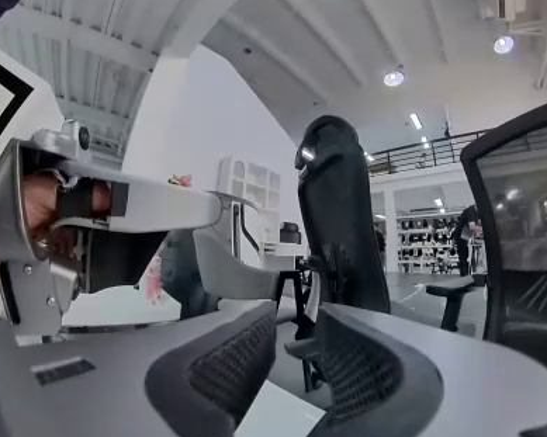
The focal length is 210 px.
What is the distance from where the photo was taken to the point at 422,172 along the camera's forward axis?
13.864ft

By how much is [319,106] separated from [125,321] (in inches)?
276.48

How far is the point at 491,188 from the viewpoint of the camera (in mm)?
323

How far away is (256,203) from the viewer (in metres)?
2.92

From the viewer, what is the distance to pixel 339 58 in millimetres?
4310

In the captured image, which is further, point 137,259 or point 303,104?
point 303,104

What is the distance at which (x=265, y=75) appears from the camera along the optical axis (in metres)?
4.99

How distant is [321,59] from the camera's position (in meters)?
4.51

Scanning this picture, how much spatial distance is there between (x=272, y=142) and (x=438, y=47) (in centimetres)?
480.1

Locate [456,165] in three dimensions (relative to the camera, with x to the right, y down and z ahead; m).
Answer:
(4.091, -1.154, 3.677)

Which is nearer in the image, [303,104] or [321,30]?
[321,30]

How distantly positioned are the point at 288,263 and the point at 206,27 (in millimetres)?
2616

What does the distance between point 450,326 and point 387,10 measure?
18.033 feet

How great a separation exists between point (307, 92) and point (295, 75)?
78.2cm

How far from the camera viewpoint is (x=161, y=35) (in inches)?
58.95

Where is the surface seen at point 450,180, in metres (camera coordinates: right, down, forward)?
(3.976, -0.806, 3.793)

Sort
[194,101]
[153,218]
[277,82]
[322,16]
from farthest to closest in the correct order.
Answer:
[277,82]
[322,16]
[194,101]
[153,218]

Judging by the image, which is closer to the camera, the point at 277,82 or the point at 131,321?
the point at 131,321

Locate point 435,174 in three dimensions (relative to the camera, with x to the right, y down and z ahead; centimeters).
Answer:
(374.0, -97.2, 404.6)

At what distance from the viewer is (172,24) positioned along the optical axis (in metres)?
1.38

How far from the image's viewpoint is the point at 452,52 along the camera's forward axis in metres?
3.12

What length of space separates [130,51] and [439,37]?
19.378ft

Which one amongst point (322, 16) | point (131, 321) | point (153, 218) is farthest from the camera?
point (322, 16)
